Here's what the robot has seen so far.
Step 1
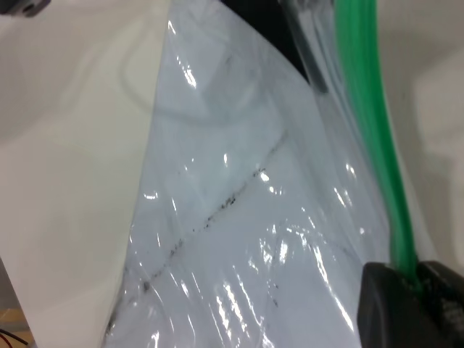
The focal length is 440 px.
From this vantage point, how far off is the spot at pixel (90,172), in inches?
12.7 inches
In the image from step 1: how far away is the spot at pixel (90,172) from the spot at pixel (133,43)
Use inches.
3.9 inches
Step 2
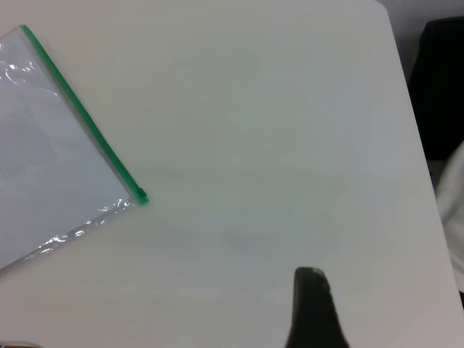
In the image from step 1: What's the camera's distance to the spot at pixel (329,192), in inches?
10.0 inches
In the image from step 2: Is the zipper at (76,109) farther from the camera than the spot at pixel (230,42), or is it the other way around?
the spot at pixel (230,42)
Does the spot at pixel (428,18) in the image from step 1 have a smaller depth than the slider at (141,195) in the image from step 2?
yes
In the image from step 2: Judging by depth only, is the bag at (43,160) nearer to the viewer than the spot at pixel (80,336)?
no
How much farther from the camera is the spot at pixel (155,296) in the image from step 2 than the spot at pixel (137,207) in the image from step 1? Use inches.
6.5 inches
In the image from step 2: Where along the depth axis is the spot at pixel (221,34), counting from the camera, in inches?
26.6 inches
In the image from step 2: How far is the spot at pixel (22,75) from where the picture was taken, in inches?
23.8 inches
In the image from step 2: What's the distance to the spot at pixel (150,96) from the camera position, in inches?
23.8 inches
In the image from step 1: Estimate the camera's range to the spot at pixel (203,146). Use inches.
11.9 inches
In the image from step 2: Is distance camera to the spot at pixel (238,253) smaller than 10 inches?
no
